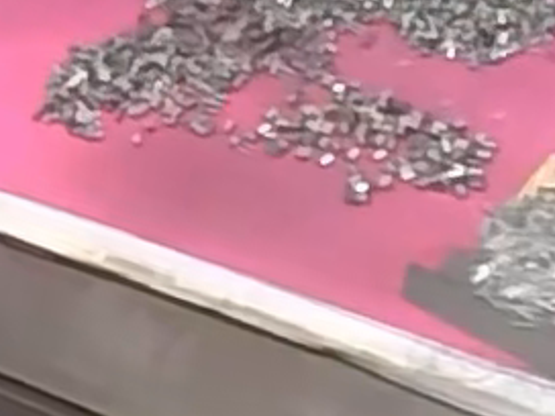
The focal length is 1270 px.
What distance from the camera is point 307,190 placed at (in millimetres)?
583

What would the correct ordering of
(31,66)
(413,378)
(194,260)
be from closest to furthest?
(413,378), (194,260), (31,66)

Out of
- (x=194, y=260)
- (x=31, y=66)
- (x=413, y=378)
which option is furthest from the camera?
(x=31, y=66)

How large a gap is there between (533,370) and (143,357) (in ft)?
0.550

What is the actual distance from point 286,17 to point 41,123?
0.448 ft

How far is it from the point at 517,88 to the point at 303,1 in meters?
0.135

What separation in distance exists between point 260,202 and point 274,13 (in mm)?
135

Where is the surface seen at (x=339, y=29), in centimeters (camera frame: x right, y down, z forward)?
(3.2, -9.3, 65.5)

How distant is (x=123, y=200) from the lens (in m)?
0.594

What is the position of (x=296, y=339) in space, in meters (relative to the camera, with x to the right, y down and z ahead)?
(0.008, 0.055, 0.536)

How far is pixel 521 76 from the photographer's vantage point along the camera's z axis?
60.7cm

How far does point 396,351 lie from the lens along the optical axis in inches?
20.39

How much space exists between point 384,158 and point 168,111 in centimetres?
11.5

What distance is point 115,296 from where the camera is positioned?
1.892ft

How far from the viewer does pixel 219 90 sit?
638mm

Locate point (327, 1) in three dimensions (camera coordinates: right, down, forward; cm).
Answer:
(2.6, -10.9, 66.7)

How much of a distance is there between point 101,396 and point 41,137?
0.511 ft

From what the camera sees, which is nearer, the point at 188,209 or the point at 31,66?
the point at 188,209

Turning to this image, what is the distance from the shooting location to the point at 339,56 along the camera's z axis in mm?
640

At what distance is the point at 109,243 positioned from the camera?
58.1cm

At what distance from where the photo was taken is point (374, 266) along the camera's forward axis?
548mm

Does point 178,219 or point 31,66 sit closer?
point 178,219

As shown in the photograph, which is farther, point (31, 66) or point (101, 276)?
point (31, 66)
